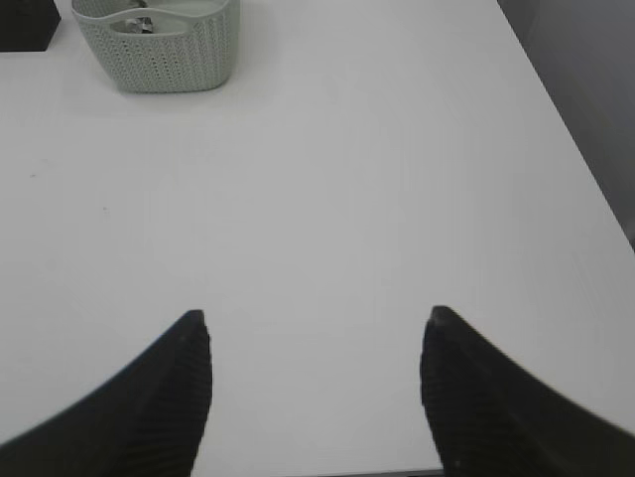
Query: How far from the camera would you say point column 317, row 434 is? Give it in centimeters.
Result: approx. 31.3 centimeters
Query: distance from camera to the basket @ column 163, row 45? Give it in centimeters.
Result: approx. 45.6 centimeters
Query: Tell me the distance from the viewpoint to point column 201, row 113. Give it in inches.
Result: approx. 19.6 inches
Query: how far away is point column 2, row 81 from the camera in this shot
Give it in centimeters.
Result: approx. 52.0 centimeters
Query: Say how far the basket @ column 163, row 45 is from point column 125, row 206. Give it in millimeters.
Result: approx. 156 millimeters
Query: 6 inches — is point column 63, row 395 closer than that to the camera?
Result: no
